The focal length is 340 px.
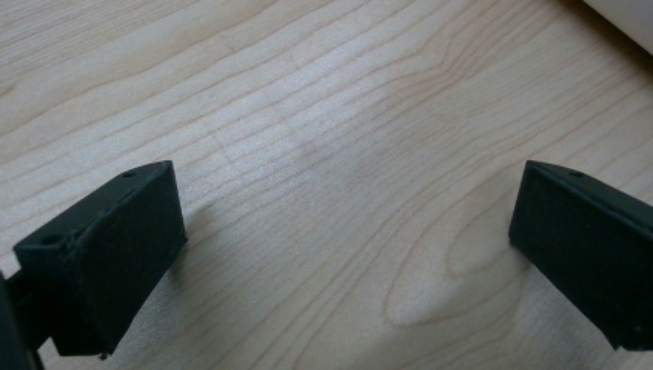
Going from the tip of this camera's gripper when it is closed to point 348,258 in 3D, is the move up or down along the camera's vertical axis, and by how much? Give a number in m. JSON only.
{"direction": "down", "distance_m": 0.025}

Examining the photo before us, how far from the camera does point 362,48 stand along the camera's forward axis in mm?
120

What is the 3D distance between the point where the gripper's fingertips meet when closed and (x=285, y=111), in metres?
0.03

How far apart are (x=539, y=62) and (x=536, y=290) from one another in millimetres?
81

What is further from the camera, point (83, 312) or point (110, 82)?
point (110, 82)

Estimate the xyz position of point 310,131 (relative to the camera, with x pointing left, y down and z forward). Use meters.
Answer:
(0.005, -0.017, 0.108)

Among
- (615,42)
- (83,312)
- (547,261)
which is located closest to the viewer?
(83,312)

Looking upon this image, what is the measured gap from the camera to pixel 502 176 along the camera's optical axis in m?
0.10

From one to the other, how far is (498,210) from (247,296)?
0.251 ft

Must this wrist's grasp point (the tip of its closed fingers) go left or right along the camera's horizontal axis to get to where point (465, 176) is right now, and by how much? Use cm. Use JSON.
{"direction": "right", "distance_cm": 3.8}

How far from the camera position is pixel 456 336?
0.282ft

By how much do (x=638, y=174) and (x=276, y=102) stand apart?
11.7cm

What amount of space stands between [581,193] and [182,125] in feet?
0.36

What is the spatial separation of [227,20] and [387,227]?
95mm

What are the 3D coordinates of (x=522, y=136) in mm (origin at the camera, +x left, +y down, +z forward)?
(-64, -16, 109)

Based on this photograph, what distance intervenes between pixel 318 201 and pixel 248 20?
0.07 m

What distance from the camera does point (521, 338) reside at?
8.6cm

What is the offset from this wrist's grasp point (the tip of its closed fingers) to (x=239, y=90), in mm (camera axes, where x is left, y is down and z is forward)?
(34, -28, 6)

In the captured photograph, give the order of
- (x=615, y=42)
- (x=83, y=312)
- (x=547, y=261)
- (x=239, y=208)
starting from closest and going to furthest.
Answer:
1. (x=83, y=312)
2. (x=547, y=261)
3. (x=239, y=208)
4. (x=615, y=42)

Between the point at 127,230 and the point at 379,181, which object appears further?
the point at 379,181

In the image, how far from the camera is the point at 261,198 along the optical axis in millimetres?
100

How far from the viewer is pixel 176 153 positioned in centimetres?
10.5

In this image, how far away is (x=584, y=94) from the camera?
0.377 ft

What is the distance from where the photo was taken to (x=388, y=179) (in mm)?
103

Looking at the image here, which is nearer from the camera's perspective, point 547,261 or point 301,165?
point 547,261

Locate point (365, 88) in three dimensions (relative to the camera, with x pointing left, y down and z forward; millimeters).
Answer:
(-13, -33, 114)

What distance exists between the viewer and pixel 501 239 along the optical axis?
0.10 metres
